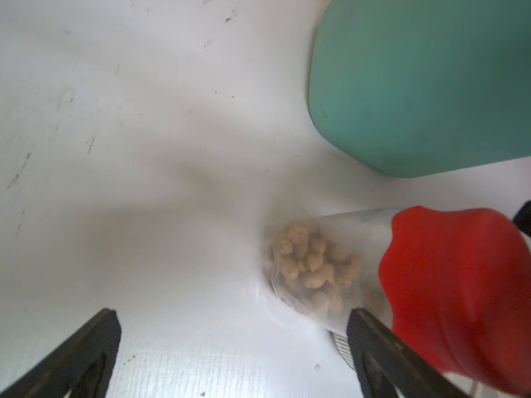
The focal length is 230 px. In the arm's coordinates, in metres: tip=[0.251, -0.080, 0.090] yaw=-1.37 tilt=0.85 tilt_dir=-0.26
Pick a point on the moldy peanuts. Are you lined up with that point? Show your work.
Moldy peanuts: pixel (312, 264)
Spot straight below the gripper: (184, 295)
Error right in the image ≈ 0.066 m
Error up in the image ≈ 0.018 m
Image right, in the arm's axes = (cos(yaw), sin(yaw)) = (cos(-1.37), sin(-1.37)) = (0.199, -0.980)
Image up, in the arm's axes = (-sin(yaw), cos(yaw)) = (0.980, 0.199)
Move = error right × image right + error up × image up = 0.066 × (0.199, -0.980) + 0.018 × (0.980, 0.199) = (0.031, -0.061) m
New position = tip + move = (0.251, -0.080) + (0.031, -0.061) = (0.282, -0.141) m
Distance to move = √(0.031² + (-0.061)²) = 0.068 m
Lined up (within 0.02 m)? 0.068 ≥ 0.02, so no
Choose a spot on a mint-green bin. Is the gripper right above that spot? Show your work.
Mint-green bin: pixel (444, 69)
Spot straight below the gripper: (184, 295)
Error right in the image ≈ 0.127 m
Error up in the image ≈ 0.128 m
Image right, in the arm's axes = (cos(yaw), sin(yaw)) = (cos(-1.37), sin(-1.37)) = (0.199, -0.980)
Image up, in the arm's axes = (-sin(yaw), cos(yaw)) = (0.980, 0.199)
Move = error right × image right + error up × image up = 0.127 × (0.199, -0.980) + 0.128 × (0.980, 0.199) = (0.151, -0.099) m
New position = tip + move = (0.251, -0.080) + (0.151, -0.099) = (0.402, -0.179) m
Distance to move = √(0.151² + (-0.099)²) = 0.181 m
Lined up (within 0.02 m)? 0.181 ≥ 0.02, so no
